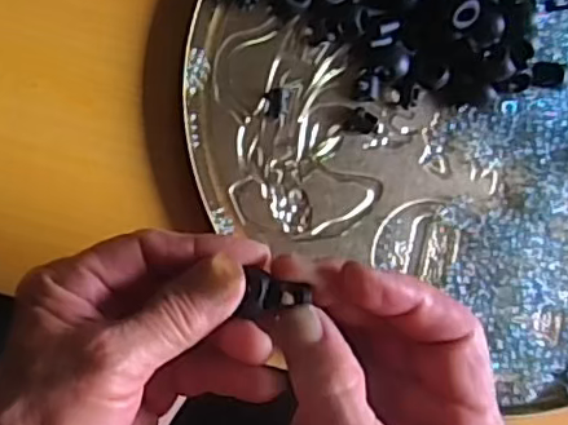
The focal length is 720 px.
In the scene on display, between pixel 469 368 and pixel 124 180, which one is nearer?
pixel 469 368

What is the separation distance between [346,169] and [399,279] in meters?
0.12

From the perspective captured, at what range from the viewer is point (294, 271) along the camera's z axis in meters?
0.27

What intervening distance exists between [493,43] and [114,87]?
0.19m

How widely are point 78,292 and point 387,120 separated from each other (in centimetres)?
19.6

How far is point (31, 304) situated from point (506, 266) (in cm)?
24.3

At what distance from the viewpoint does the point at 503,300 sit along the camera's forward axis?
395 millimetres

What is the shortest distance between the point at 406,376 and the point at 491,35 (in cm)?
18.7

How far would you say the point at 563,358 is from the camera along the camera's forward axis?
40.3cm

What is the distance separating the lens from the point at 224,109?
36.0 cm

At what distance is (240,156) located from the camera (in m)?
0.36

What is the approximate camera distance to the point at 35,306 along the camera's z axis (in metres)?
0.25

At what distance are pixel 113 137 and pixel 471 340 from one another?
0.591 ft

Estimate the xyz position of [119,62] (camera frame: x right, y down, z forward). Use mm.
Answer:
(-82, -75, 348)

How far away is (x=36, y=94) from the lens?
1.094ft

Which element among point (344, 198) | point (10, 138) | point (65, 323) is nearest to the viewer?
point (65, 323)

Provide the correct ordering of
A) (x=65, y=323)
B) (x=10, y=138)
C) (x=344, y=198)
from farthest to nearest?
1. (x=344, y=198)
2. (x=10, y=138)
3. (x=65, y=323)

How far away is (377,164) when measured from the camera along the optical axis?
38.5cm

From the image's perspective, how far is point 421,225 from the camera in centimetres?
39.0

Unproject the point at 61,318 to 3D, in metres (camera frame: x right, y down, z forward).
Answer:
(-0.080, 0.039, 0.251)

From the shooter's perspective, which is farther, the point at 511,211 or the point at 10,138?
the point at 511,211

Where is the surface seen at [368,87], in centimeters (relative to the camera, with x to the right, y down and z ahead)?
(3.8, -6.3, 38.1)

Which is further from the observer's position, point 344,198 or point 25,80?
point 344,198
